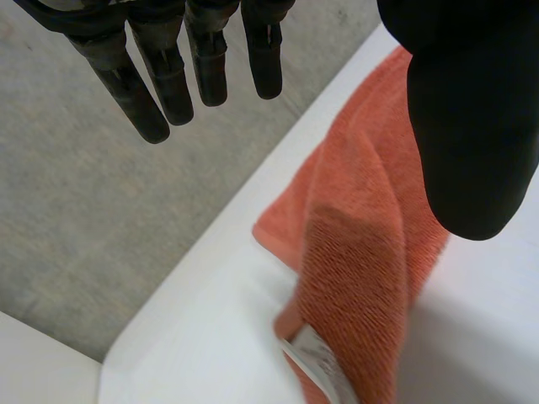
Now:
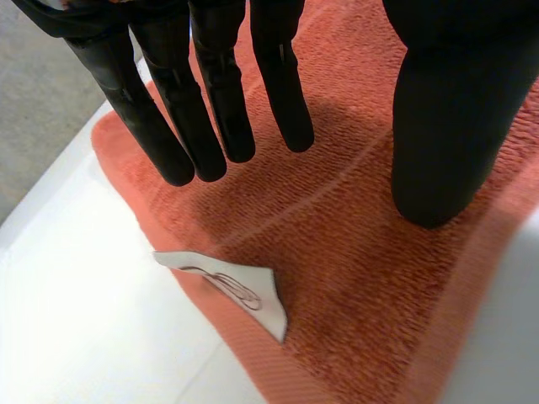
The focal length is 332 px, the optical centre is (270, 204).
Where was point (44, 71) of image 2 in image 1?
[166, 200]
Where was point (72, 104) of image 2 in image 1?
[185, 226]
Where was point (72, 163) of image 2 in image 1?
[187, 286]
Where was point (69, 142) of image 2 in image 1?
[179, 261]
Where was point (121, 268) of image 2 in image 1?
out of view
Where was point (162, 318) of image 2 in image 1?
out of view
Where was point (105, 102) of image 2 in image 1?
[213, 222]
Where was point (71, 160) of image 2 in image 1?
[185, 281]
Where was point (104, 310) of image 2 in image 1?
out of view
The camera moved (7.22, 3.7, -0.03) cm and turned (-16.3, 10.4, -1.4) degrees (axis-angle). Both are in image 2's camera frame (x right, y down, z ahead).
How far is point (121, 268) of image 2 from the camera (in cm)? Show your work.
Same point in image 1: out of view, so can't triangulate
Estimated depth ≈ 24.3 cm
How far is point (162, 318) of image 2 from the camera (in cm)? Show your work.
Same point in image 1: out of view, so can't triangulate
Estimated depth ≈ 19.1 cm
